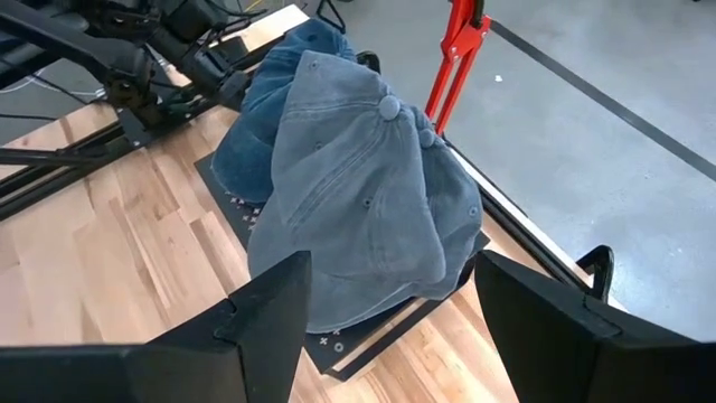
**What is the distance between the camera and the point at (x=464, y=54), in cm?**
Somewhere near 38.2 centimetres.

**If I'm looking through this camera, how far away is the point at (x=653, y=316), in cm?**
120.0 centimetres, roughly.

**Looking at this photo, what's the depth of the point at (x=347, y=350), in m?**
Its depth is about 0.362 metres.

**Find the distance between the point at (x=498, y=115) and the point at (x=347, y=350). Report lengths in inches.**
They're about 60.9 inches apart.

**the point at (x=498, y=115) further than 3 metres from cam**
Nope.

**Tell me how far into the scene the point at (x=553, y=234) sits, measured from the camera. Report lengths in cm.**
136.9 centimetres or so.

